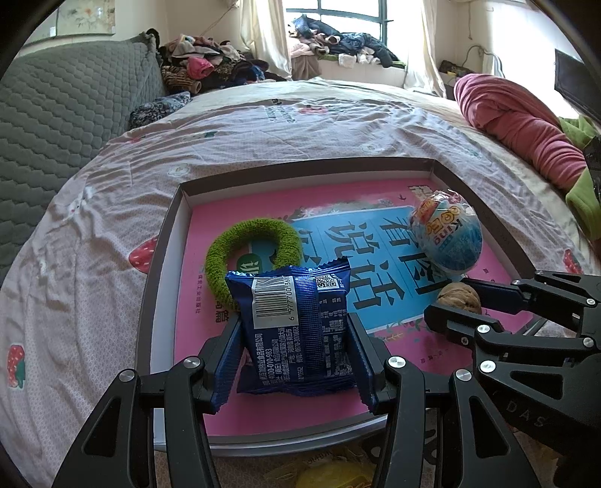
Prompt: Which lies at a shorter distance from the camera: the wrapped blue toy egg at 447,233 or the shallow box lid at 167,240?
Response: The wrapped blue toy egg.

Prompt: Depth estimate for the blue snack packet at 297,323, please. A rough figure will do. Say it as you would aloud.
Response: Eleven centimetres.

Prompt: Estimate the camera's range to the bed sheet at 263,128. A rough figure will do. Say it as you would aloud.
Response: Thirty-seven centimetres.

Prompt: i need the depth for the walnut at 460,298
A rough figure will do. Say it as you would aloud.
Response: Twelve centimetres.

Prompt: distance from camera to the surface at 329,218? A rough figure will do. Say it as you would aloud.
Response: Twenty-one centimetres.

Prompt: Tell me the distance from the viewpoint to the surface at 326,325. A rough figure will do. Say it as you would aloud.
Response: Eleven centimetres.

